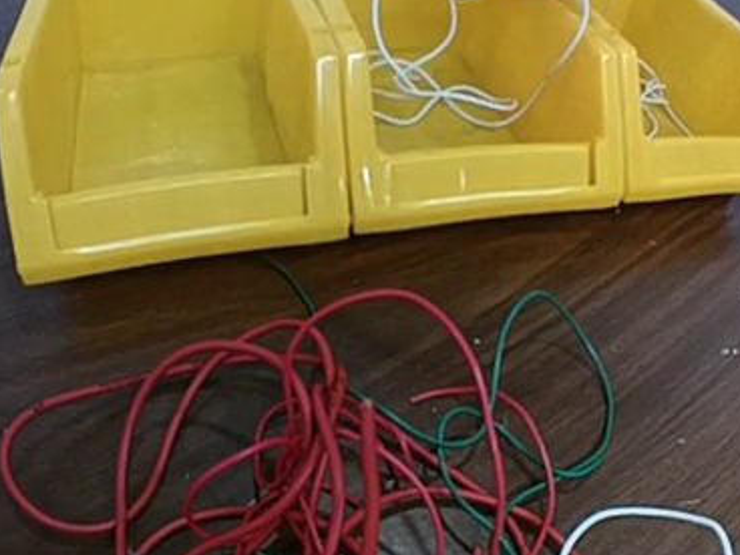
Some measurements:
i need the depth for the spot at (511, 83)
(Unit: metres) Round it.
0.34 m
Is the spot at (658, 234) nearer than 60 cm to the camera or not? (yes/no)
Yes
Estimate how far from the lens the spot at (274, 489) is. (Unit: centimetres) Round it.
19 cm
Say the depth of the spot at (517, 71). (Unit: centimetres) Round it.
33 cm
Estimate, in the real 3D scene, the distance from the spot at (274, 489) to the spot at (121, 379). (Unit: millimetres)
75 mm
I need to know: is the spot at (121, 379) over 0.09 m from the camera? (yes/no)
Yes
